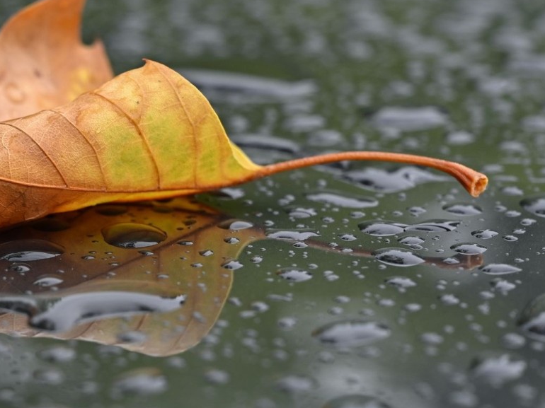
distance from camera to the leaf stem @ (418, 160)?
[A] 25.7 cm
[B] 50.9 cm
A
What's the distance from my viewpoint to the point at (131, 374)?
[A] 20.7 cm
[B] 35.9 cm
A
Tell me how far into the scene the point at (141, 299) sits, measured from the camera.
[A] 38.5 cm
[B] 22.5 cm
B
